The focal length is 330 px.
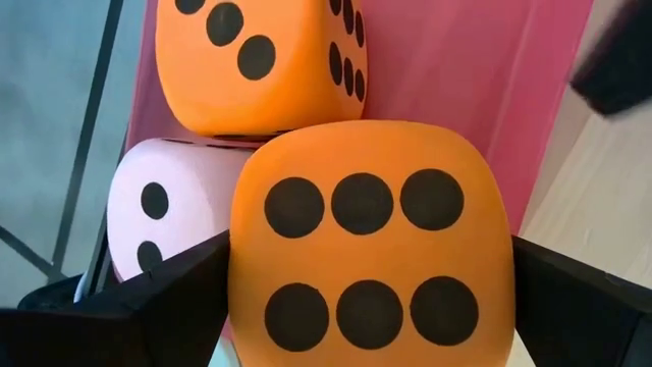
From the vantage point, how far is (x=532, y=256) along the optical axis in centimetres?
8.5

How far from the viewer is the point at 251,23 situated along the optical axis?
0.12 m

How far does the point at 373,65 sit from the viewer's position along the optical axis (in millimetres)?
205

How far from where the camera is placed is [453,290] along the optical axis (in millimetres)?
84

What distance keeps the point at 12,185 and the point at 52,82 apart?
595 mm

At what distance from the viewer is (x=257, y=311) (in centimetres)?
8.7

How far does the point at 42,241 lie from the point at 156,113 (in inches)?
75.63

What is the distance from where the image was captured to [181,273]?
0.242ft

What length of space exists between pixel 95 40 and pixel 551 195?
1.78 m

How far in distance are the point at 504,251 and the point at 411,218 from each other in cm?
2.6

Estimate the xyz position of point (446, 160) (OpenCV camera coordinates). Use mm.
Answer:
(32, -7, 90)

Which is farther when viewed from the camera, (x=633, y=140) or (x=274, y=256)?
(x=633, y=140)

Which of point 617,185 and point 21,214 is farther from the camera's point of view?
point 21,214

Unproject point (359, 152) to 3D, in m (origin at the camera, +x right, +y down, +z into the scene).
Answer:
(0.008, -0.009, 0.092)

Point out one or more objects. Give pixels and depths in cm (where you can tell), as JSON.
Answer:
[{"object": "orange die", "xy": [255, 61], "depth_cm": 12.5}, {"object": "pale pink die", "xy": [153, 203]}]

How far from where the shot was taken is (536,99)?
0.576 ft

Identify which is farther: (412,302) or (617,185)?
(617,185)

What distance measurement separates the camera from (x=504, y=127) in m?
0.18
